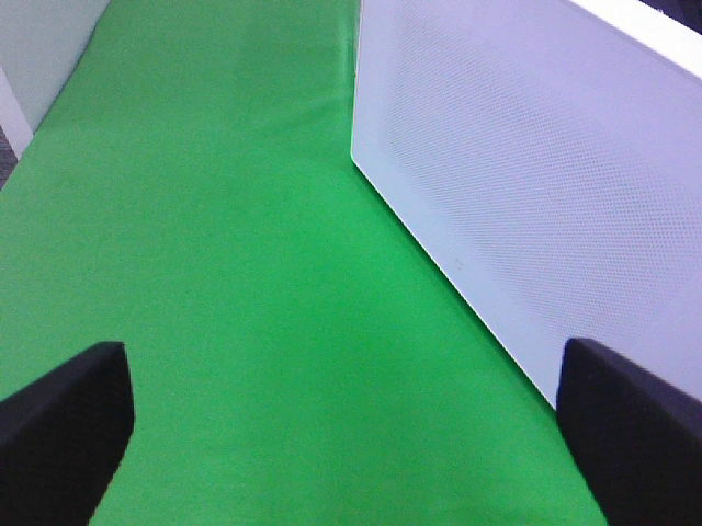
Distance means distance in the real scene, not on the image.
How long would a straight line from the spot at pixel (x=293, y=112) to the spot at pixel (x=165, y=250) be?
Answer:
0.226 m.
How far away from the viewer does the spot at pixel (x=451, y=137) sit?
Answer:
0.382 m.
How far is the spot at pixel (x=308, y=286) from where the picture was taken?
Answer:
0.449 m.
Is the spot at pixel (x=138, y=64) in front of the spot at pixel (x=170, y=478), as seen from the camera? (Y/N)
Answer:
N.
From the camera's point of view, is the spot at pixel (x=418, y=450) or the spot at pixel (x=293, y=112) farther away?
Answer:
The spot at pixel (x=293, y=112).
